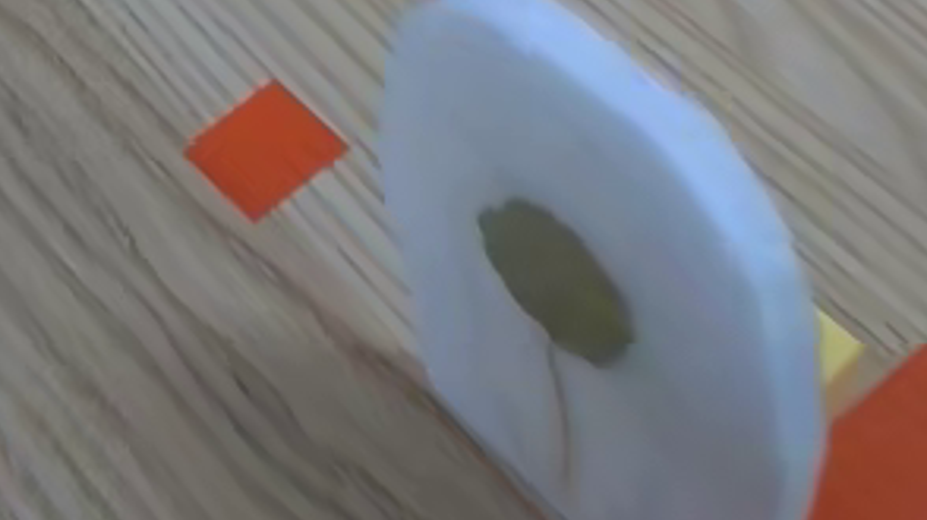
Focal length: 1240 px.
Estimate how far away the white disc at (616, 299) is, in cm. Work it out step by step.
Real size ≈ 5.6 cm
Opposite edges: (389, 72), (810, 493)
Size in pixels = √((810 − 389)² + (493 − 72)²) = 595 px
Depth = focal length × real size ÷ size in pixels = 1240 × 5.6 ÷ 595 = 11.7 cm
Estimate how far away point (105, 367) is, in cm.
17.5
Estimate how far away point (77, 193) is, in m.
0.191
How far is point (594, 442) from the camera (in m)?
0.135
